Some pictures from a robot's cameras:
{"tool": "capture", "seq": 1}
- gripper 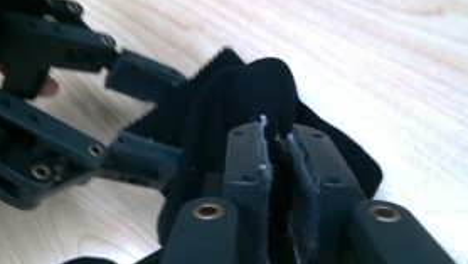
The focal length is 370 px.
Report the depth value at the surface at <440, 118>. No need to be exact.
18 cm.
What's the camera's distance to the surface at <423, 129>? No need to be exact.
18 cm.
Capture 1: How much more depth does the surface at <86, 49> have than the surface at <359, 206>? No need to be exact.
10 cm.
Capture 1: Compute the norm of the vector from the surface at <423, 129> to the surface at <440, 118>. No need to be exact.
1 cm.
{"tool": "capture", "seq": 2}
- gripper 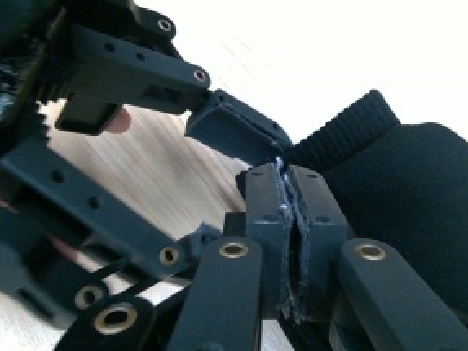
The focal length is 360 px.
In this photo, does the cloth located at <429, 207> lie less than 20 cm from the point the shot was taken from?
Yes.
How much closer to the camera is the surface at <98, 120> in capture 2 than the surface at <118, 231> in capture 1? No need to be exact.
3 cm.
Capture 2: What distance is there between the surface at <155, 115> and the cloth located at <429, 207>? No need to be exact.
14 cm.
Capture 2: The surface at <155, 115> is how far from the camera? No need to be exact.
20 cm.
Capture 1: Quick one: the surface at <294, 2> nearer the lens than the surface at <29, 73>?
No.
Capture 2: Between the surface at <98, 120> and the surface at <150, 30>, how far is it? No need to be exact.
4 cm.
